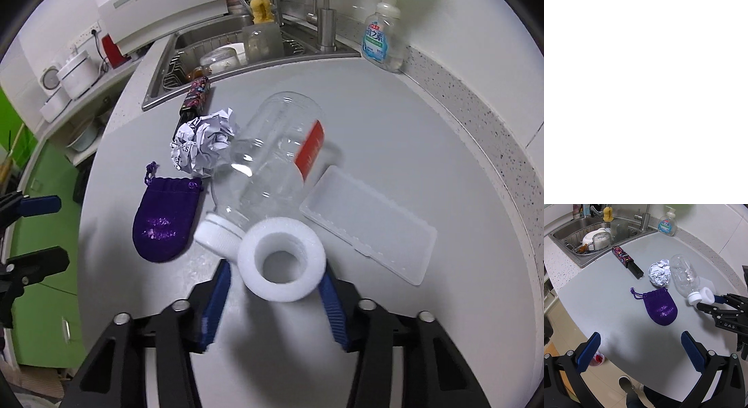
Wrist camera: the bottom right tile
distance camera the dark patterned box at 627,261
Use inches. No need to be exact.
8 inches

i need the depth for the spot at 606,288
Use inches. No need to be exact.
7 inches

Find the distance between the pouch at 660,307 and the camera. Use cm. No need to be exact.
19 centimetres

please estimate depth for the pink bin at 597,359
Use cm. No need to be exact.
72 centimetres

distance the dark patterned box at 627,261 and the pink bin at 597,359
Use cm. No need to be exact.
90 centimetres

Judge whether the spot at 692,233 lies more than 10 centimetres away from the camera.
Yes

